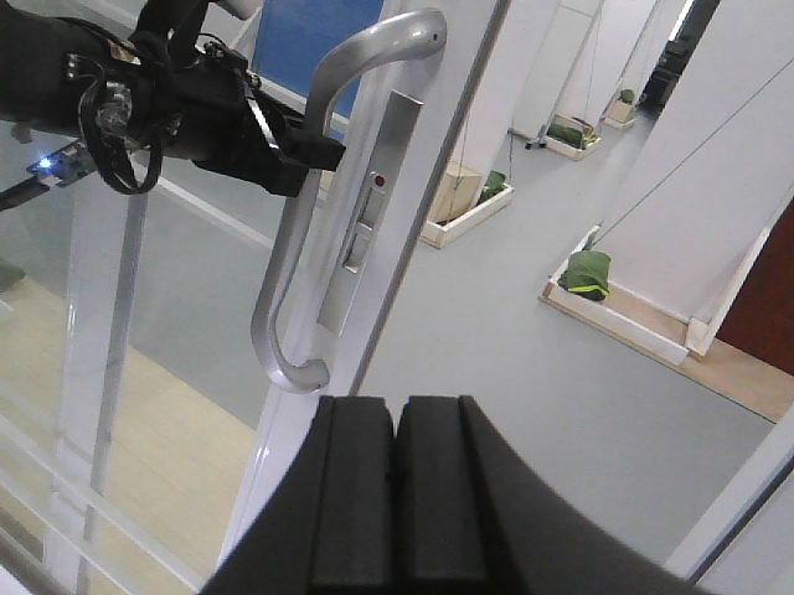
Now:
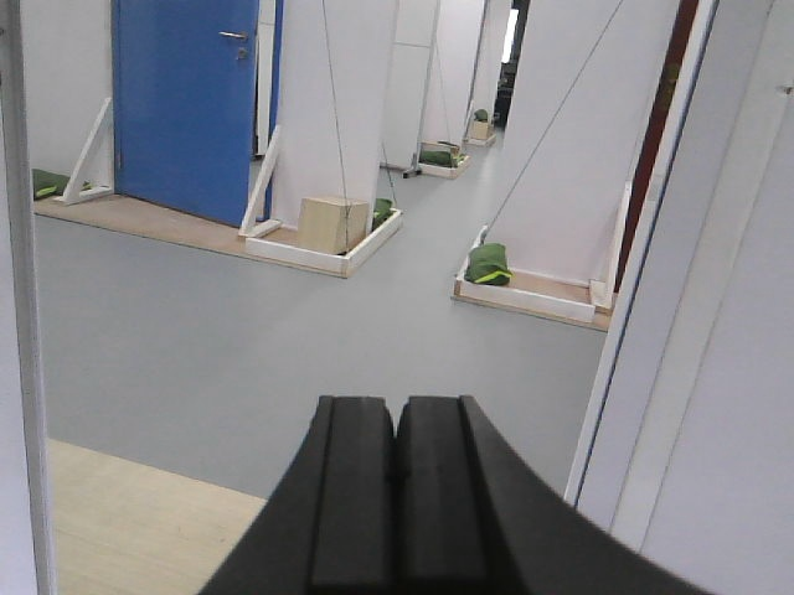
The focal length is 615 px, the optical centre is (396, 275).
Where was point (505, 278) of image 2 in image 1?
[601, 294]
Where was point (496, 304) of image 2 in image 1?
[584, 318]
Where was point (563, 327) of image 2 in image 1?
[647, 363]
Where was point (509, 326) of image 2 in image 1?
[590, 346]
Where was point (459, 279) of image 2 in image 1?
[552, 282]
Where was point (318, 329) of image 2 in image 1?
[398, 298]
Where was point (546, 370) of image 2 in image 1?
[616, 406]
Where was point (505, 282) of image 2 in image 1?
[600, 298]
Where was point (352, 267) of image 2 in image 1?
[448, 238]
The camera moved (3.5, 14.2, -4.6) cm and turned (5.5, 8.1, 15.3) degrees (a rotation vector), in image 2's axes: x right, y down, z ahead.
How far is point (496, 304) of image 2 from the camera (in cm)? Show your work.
In image 1: (584, 318)
Lens distortion: small
Without the rotation = (584, 318) rotated by (-5.5, -8.1, -15.3) degrees = (506, 336)
Parallax in y = 336 - 304 = 32 px
Pixels from centre = 336 - 275 = 61 px
Depth = (focal length * move down - pixels from centre * move ahead) / parallax = (615 * 14.2 - 61 * (-4.6)) / 32 = (8733 - (-280.6)) / 32 = 9013.6 / 32 = 281.7 cm
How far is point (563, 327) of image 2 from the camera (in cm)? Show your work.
In image 1: (647, 363)
Lens distortion: small
Without the rotation = (647, 363) rotated by (-5.5, -8.1, -15.3) degrees = (575, 362)
Parallax in y = 362 - 327 = 35 px
Pixels from centre = 362 - 275 = 87 px
Depth = (focal length * move down - pixels from centre * move ahead) / parallax = (615 * 14.2 - 87 * (-4.6)) / 35 = (8733 - (-400.2)) / 35 = 9133.2 / 35 = 260.9 cm
